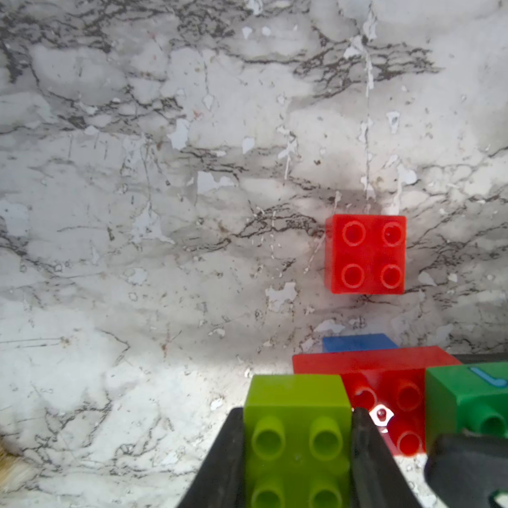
In a depth visualization where nearer surfaces are drawn brighter, which would appear brighter, the lime brick seen at x=296, y=438 or the square red brick seen at x=366, y=253? Format: JSON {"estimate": "the lime brick"}
Flicking between left and right images of a stereo camera here, which would appear to jump more: the lime brick seen at x=296, y=438 or the square red brick seen at x=366, y=253? Format: JSON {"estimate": "the lime brick"}
If this photo were flipped top-to-bottom, on which side would the green brick seen at x=489, y=404 appear, left or right? Format: JSON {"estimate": "right"}
If the arm adds an item to the left end of the row formed by the long red brick seen at x=375, y=366 and the green brick seen at x=489, y=404, which one does it go next to, the green brick seen at x=489, y=404 or the long red brick seen at x=375, y=366? Format: JSON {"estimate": "the long red brick"}
With the gripper at the image centre, which of its sides is less likely to bump the square red brick seen at x=366, y=253, left or right? Format: JSON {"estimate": "left"}
